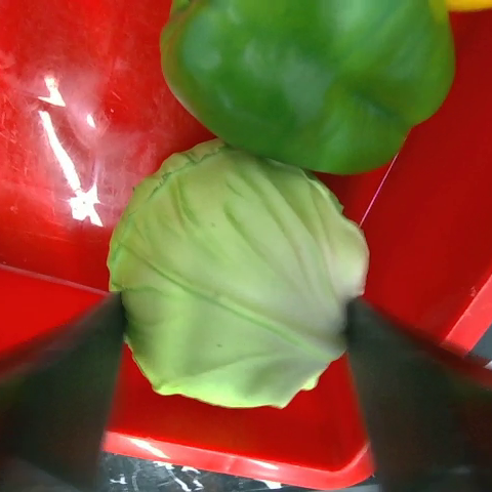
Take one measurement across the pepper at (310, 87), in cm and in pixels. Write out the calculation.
Actual span ≈ 8.5 cm
Edges: (169, 87), (449, 87)
Span in pixels = 449 - 169 = 280 px
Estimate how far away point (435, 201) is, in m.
0.149
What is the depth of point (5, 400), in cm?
7.1
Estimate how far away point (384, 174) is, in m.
0.182
